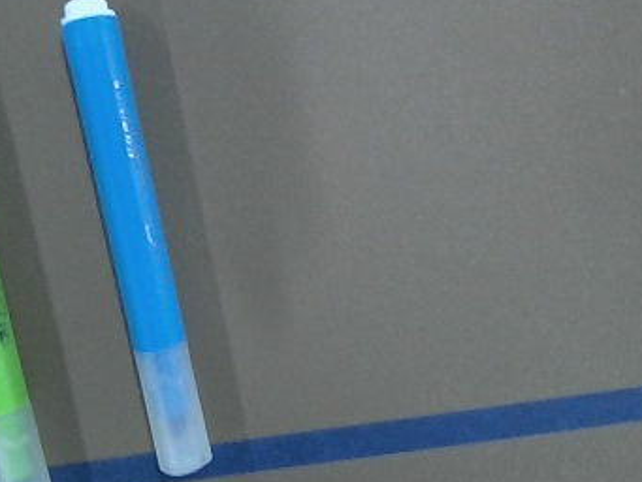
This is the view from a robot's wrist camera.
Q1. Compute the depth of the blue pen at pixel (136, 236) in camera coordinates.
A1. 23.6 cm

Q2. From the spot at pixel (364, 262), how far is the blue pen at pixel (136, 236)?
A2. 6.7 cm

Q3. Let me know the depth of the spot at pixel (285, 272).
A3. 25.4 cm

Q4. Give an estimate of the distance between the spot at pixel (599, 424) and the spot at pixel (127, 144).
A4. 16.0 cm

